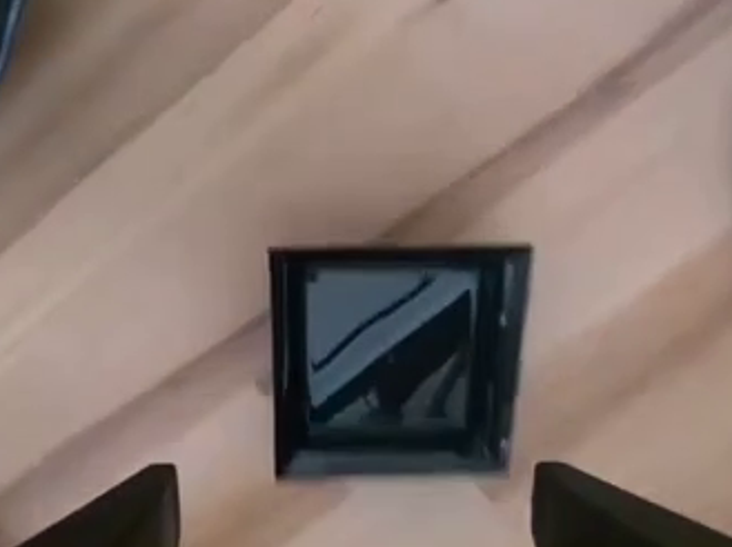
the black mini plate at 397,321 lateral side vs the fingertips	right
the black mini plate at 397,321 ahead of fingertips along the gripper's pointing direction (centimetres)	8
